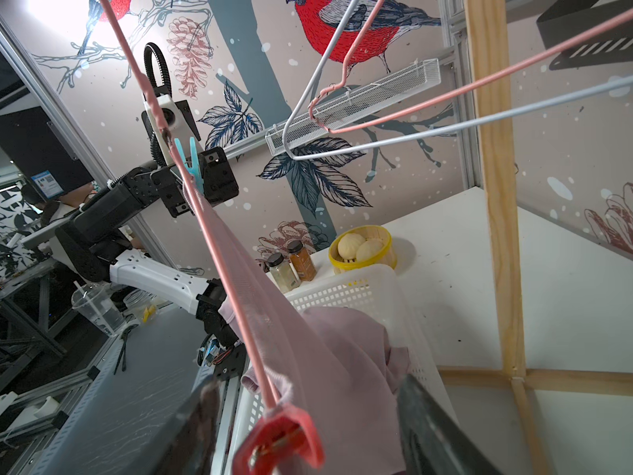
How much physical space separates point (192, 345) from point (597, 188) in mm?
956

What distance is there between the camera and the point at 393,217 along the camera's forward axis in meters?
0.916

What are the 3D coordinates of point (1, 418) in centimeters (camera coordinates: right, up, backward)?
(-89.2, -47.8, -72.3)

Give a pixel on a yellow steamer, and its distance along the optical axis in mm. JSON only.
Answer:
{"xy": [362, 249], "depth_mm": 661}

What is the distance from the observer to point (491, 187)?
0.267 meters

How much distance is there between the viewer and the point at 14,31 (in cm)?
61.1

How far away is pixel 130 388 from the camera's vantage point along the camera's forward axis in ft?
2.146

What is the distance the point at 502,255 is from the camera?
295 millimetres

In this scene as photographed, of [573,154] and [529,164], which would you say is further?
[529,164]

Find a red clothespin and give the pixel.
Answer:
[278,442]

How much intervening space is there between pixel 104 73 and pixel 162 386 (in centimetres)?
75.3

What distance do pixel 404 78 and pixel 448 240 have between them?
406 millimetres

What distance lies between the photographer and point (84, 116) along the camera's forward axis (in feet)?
2.297

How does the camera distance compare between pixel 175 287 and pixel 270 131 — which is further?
pixel 270 131

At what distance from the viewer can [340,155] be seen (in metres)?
0.818

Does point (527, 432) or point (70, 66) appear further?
point (70, 66)

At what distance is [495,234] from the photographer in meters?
0.288

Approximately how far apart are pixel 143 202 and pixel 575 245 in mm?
802

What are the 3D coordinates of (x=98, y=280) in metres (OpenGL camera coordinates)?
(-0.451, -0.082, -0.532)
